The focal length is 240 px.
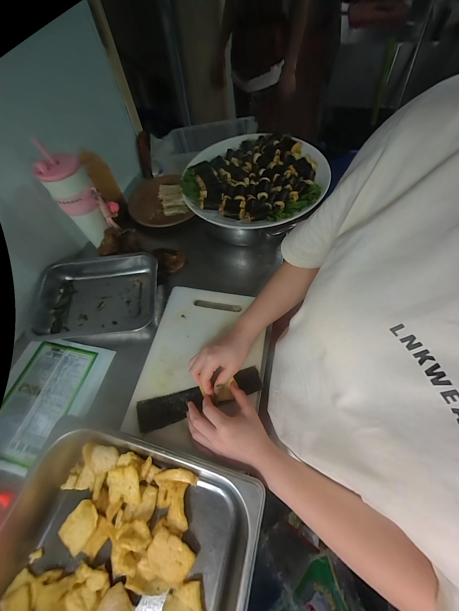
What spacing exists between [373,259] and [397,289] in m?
0.028

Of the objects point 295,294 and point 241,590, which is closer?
point 241,590

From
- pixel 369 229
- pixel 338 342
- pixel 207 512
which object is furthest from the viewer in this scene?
pixel 207 512

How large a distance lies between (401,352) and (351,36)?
2144 mm

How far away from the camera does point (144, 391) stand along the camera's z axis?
41.9 centimetres

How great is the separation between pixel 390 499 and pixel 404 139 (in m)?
0.250

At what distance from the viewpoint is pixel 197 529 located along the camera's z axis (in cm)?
33.7

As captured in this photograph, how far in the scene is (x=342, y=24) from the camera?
1.451 meters

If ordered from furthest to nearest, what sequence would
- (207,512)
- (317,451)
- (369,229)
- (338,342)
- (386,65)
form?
(386,65), (207,512), (317,451), (338,342), (369,229)

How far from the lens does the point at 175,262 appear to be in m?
0.570

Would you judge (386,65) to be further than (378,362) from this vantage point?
Yes

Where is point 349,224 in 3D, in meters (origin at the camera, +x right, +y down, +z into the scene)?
(0.110, -0.074, 0.217)

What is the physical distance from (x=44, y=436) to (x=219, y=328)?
1.159 feet

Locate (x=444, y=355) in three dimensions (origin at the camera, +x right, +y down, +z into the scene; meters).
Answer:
(0.134, 0.031, 0.148)

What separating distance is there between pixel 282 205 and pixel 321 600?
0.931 m

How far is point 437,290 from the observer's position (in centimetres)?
14.5

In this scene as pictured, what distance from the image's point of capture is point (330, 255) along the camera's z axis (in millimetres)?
220

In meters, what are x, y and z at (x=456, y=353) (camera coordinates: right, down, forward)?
(0.137, 0.029, 0.142)

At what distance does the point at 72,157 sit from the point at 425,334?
1.994 ft

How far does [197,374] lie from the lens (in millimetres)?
392

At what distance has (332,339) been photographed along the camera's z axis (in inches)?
8.04

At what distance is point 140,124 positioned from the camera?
0.709 m
